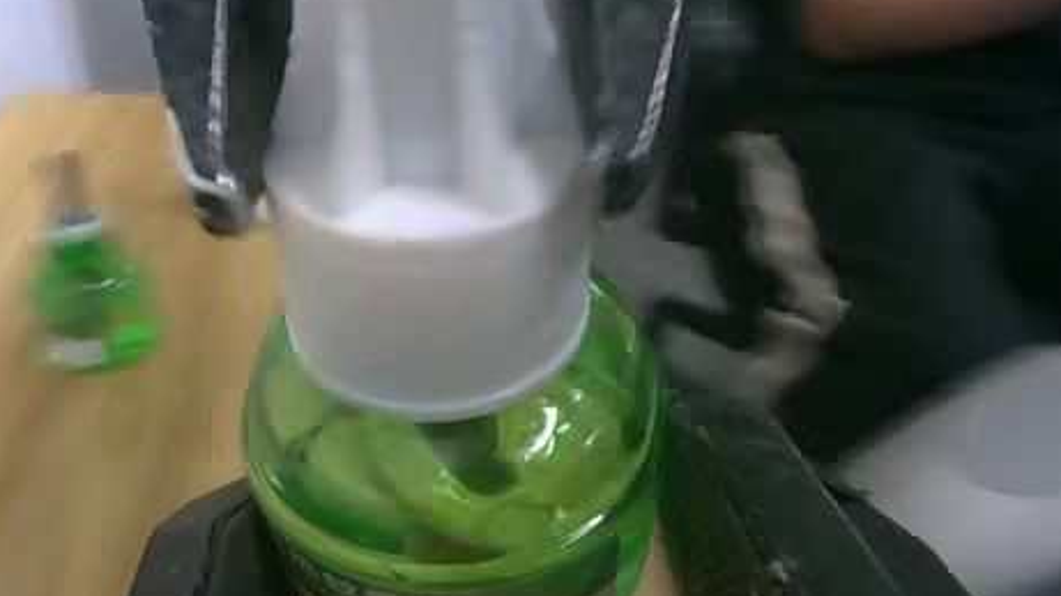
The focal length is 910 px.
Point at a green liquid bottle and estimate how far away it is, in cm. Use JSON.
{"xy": [452, 484], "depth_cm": 7.5}
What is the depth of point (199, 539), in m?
0.08
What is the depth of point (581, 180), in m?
0.06
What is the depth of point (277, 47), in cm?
6.8
